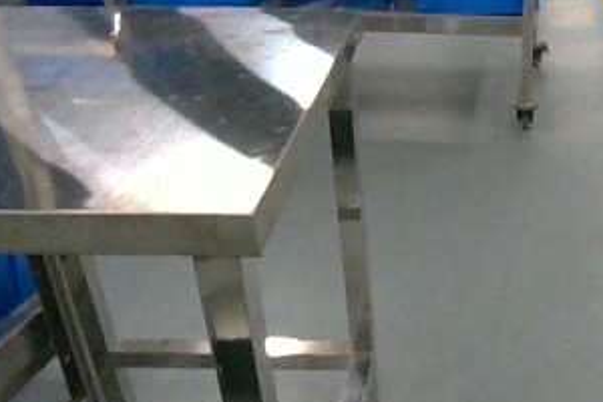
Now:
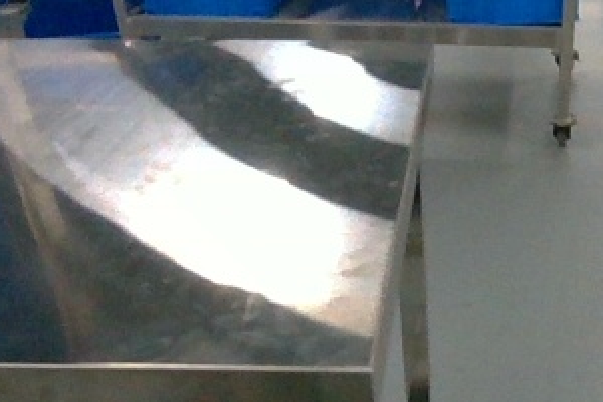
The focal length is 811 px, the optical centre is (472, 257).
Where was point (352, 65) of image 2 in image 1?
[289, 27]
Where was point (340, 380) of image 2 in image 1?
[232, 221]
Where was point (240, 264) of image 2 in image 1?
[168, 156]
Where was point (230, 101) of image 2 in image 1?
[181, 53]
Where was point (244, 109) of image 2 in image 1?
[191, 58]
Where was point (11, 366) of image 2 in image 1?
out of view
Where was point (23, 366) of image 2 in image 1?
out of view
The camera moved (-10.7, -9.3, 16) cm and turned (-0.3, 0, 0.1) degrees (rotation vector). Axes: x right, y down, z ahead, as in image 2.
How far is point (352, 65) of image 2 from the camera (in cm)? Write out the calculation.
In image 1: (289, 27)
Lens distortion: small
With the camera's turn undone = (289, 27) rotated by (0.3, 0, -0.1) degrees = (288, 23)
Parallax in x = 288 − 352 = -64 px
Pixels from centre = 288 − 472 = -184 px
Depth = (focal length × move right − pixels from centre × move ahead) / parallax = (811 × (-10.7) − (-184) × 16) / (-64) = (-8677.7 − (-2944)) / (-64) = -5733.7 / (-64) = 89.6 cm
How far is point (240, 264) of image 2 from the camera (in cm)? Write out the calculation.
In image 1: (168, 156)
Lens distortion: small
With the camera's turn undone = (168, 156) rotated by (0.3, 0, -0.1) degrees = (168, 152)
Parallax in y = 152 − 264 = -112 px
Pixels from centre = 152 − 257 = -105 px
Depth = (focal length × move down − pixels from centre × move ahead) / parallax = (811 × (-9.3) − (-105) × 16) / (-112) = (-7542.3 − (-1680)) / (-112) = -5862.3 / (-112) = 52.3 cm
